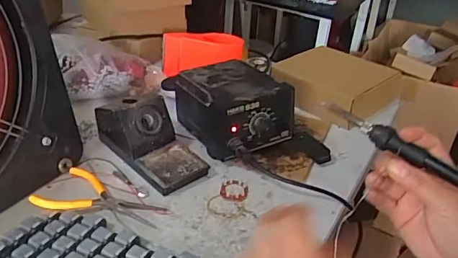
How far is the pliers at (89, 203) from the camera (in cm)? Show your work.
Edges: (28, 201), (152, 223)
Actual span across the line of sight ~ 14.3 cm
Span in the image = sqrt((152 - 28)**2 + (223 - 201)**2) = 126 px
Focal length ~ 450 px
Depth = focal length * actual span / span in the image = 450 * 14.3 / 126 = 51.1 cm
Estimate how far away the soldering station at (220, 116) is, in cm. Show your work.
Edges: (161, 87), (294, 88)
Actual span across the line of sight ~ 18.5 cm
Span in the image = sqrt((294 - 161)**2 + (88 - 87)**2) = 133 px
Depth = focal length * actual span / span in the image = 450 * 18.5 / 133 = 62.6 cm
